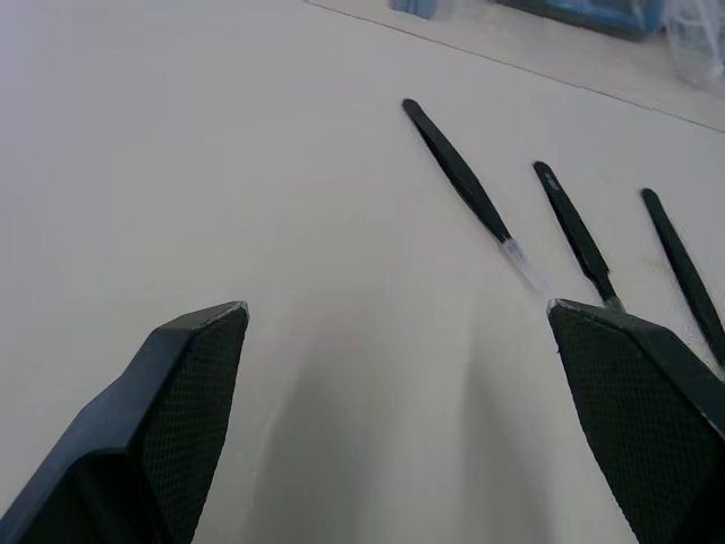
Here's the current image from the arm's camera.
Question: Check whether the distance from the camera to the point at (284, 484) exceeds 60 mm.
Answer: Yes

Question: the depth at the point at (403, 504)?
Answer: 105 mm

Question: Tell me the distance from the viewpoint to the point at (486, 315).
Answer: 145 mm

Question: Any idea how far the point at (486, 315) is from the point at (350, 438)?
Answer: 61 mm

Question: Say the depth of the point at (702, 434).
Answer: 57 mm

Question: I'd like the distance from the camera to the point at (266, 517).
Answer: 98 mm

